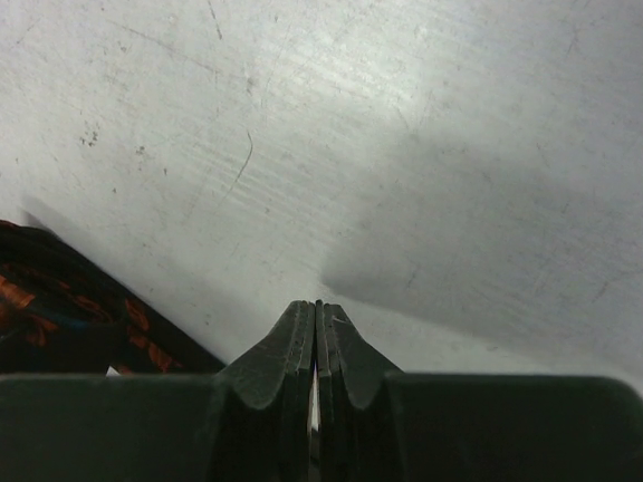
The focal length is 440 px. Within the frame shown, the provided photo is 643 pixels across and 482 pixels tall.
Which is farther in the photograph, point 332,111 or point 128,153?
point 128,153

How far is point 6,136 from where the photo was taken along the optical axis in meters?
0.20

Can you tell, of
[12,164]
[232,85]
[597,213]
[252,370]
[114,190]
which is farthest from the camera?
[12,164]

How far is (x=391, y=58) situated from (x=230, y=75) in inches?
2.01

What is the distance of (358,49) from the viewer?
11.6 cm

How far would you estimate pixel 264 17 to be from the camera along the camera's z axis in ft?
0.40

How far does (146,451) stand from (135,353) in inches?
8.10

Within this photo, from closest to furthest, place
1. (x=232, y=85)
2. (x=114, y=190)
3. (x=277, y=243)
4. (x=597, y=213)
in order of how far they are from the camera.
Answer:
1. (x=597, y=213)
2. (x=232, y=85)
3. (x=277, y=243)
4. (x=114, y=190)

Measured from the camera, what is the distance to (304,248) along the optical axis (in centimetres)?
15.7

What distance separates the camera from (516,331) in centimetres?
14.0

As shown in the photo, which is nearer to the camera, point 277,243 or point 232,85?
point 232,85

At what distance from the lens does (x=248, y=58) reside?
13.0 centimetres

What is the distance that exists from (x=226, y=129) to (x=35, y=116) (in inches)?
3.77

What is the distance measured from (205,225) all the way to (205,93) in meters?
0.05

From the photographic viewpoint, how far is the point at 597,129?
10.3 cm

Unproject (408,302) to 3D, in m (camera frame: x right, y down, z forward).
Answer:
(0.030, 0.021, 0.151)

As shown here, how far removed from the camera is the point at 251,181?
0.15 meters

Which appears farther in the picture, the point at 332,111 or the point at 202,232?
the point at 202,232

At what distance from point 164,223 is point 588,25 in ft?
0.51

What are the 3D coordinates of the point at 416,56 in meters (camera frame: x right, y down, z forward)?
(0.024, -0.047, 0.111)

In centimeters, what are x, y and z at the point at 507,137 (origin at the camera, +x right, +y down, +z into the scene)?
(4.8, -2.6, 11.2)

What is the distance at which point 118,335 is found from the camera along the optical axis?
20.7 centimetres
